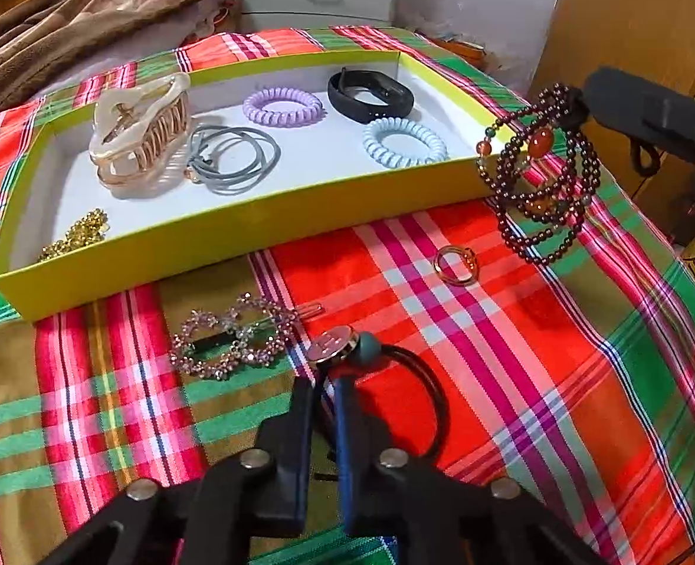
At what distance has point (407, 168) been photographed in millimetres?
150

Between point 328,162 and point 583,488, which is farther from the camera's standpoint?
point 328,162

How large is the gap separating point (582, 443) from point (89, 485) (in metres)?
0.195

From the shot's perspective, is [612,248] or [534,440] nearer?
[534,440]

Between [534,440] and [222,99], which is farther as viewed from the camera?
[222,99]

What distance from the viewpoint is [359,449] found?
0.080 metres

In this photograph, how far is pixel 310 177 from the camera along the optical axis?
186 mm

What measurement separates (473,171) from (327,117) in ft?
0.359

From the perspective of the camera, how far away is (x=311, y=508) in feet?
0.326

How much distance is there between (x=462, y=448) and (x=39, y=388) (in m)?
0.170

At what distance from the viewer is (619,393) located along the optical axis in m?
0.134

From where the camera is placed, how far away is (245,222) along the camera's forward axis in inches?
5.33

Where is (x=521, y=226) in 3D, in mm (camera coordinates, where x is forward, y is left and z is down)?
(191, -100, -32)

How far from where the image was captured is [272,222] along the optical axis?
14.3cm

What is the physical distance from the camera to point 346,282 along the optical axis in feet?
0.507

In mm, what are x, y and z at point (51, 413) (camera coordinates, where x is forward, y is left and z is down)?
(102, 117, 52)

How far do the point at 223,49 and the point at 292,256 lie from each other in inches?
10.38
